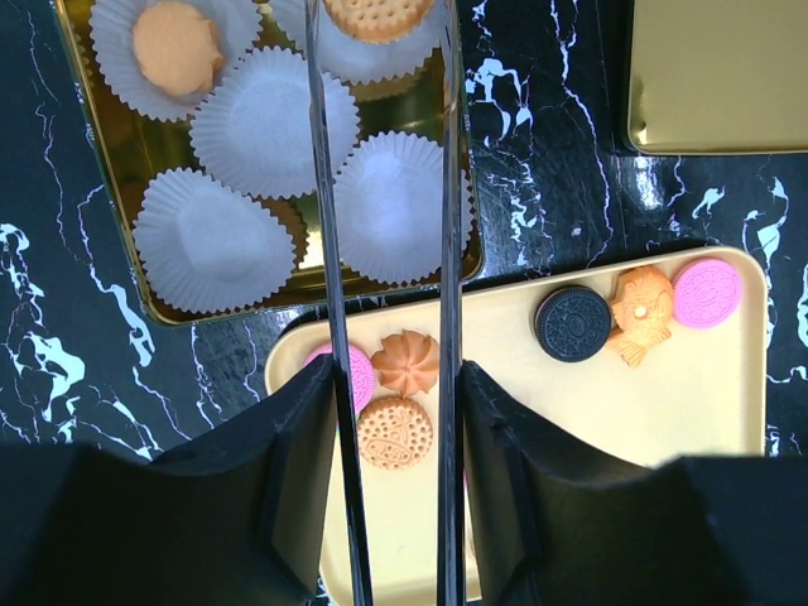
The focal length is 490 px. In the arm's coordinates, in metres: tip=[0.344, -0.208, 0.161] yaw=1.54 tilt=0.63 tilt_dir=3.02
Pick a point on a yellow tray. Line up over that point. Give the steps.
Yellow tray: pixel (695, 400)
Going straight down, the gripper lands at: (388, 299)
Gap right in the picture: about 0.205 m
Gap up in the picture: about -0.079 m
Picture right, in the arm's axes = (cos(yaw), sin(yaw)) = (cos(1.54), sin(1.54)) = (0.031, 1.000)
Picture up, in the arm's axes = (-sin(yaw), cos(yaw)) = (-1.000, 0.031)
Move = gap right * picture right + gap up * picture up = 0.205 * (0.031, 1.000) + (-0.079) * (-1.000, 0.031) = (0.085, 0.203) m
Goal = tip + move = (0.344, -0.208) + (0.085, 0.203) = (0.429, -0.005) m
Length of the move = sqrt(0.085^2 + 0.203^2) = 0.220 m
Lined up to begin with (within 0.02 m)? 0.220 >= 0.02, so no
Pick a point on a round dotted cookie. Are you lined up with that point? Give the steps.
Round dotted cookie: pixel (394, 428)
Going straight down, the gripper lands at: (388, 299)
Gap right in the picture: about 0.006 m
Gap up in the picture: about -0.090 m
Picture right, in the arm's axes = (cos(yaw), sin(yaw)) = (cos(1.54), sin(1.54)) = (0.031, 1.000)
Picture up, in the arm's axes = (-sin(yaw), cos(yaw)) = (-1.000, 0.031)
Move = gap right * picture right + gap up * picture up = 0.006 * (0.031, 1.000) + (-0.090) * (-1.000, 0.031) = (0.090, 0.003) m
Goal = tip + move = (0.344, -0.208) + (0.090, 0.003) = (0.434, -0.205) m
Length of the move = sqrt(0.090^2 + 0.003^2) = 0.090 m
Lined up (within 0.02 m)? 0.090 >= 0.02, so no
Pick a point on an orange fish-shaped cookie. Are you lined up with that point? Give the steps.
Orange fish-shaped cookie: pixel (644, 302)
Going straight down, the gripper lands at: (388, 299)
Gap right in the picture: about 0.150 m
Gap up in the picture: about -0.008 m
Picture right, in the arm's axes = (cos(yaw), sin(yaw)) = (cos(1.54), sin(1.54)) = (0.031, 1.000)
Picture up, in the arm's axes = (-sin(yaw), cos(yaw)) = (-1.000, 0.031)
Move = gap right * picture right + gap up * picture up = 0.150 * (0.031, 1.000) + (-0.008) * (-1.000, 0.031) = (0.013, 0.150) m
Goal = tip + move = (0.344, -0.208) + (0.013, 0.150) = (0.357, -0.058) m
Length of the move = sqrt(0.013^2 + 0.150^2) = 0.151 m
Lined up (within 0.02 m)? 0.151 >= 0.02, so no
